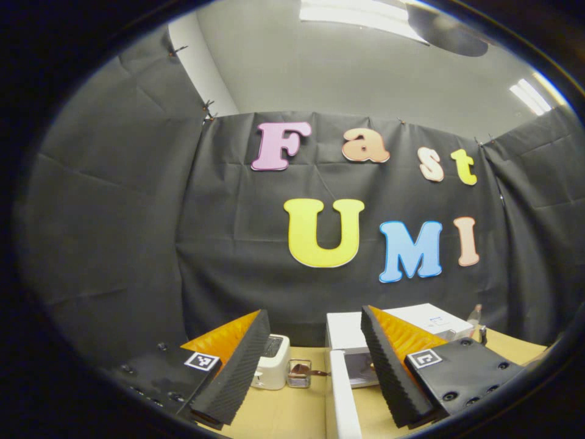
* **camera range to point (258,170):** 88 centimetres
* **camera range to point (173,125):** 69 centimetres
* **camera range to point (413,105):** 162 centimetres
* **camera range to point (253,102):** 198 centimetres
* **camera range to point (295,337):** 70 centimetres
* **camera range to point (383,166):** 86 centimetres
